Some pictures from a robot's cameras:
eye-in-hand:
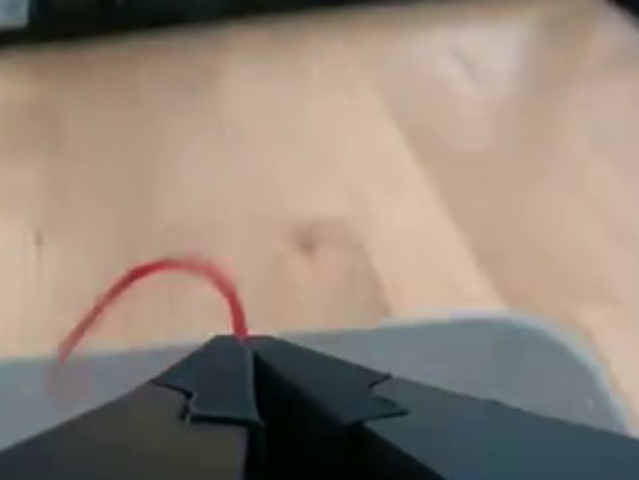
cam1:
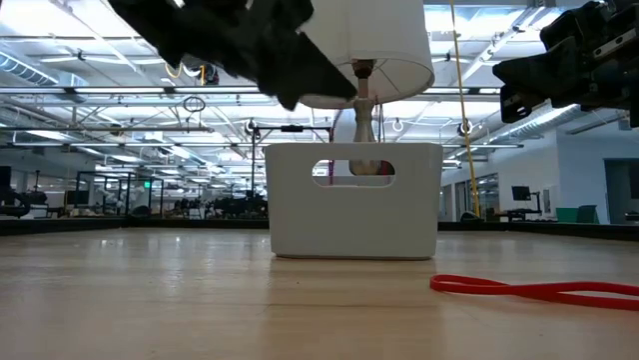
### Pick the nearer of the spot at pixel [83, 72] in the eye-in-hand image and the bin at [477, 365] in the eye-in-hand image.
The bin at [477, 365] in the eye-in-hand image.

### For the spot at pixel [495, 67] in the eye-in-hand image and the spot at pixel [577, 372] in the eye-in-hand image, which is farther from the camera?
The spot at pixel [495, 67] in the eye-in-hand image.

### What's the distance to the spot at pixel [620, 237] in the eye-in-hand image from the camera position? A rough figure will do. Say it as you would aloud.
Thirty-six centimetres.

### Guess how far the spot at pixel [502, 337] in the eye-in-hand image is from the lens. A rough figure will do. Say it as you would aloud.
Twenty-two centimetres.

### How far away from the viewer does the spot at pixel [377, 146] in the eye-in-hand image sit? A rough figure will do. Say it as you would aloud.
Forty centimetres.

